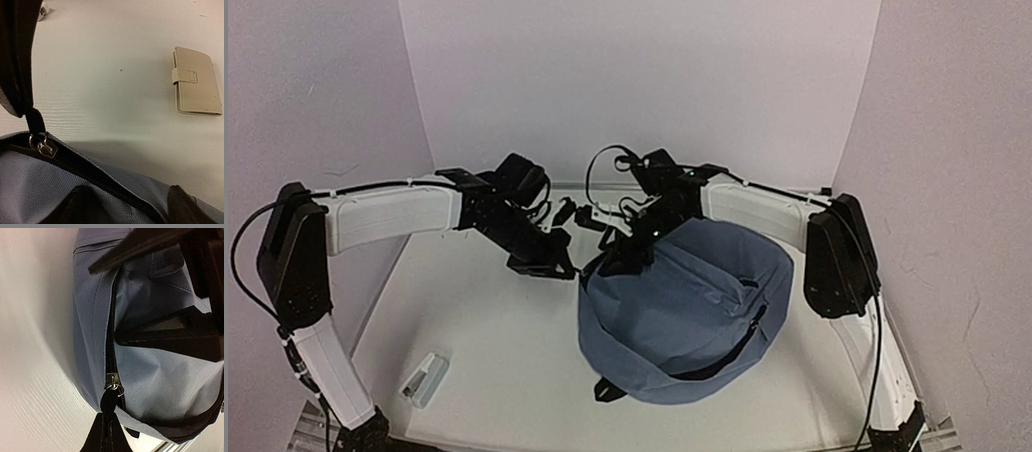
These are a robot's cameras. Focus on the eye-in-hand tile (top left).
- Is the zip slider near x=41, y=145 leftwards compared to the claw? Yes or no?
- Yes
